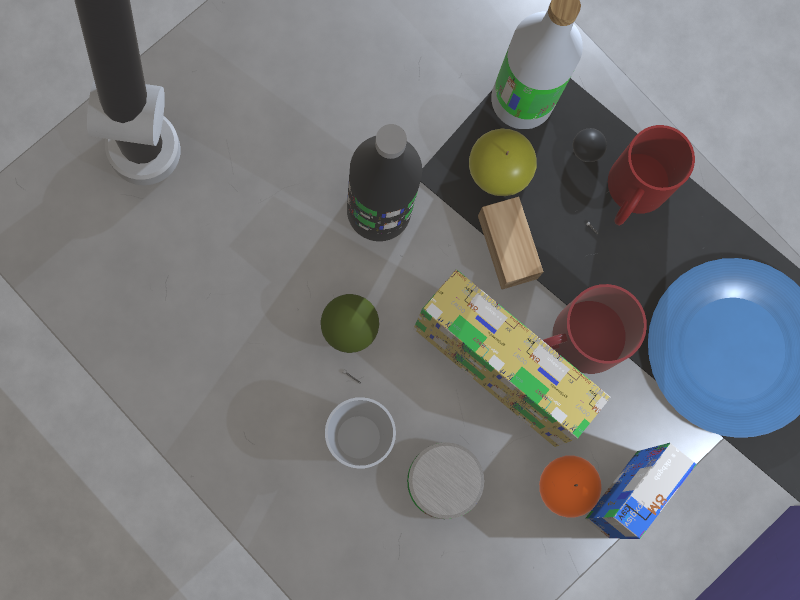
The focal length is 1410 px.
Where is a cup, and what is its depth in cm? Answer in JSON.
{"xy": [360, 432], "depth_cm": 160.6}
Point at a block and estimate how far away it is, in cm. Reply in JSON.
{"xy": [510, 243], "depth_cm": 160.5}
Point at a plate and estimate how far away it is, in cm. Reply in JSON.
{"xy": [729, 347], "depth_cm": 164.3}
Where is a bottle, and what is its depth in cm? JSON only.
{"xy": [383, 184], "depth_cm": 143.6}
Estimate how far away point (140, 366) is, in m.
1.609
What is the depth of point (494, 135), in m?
1.608
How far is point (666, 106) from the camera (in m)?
2.620
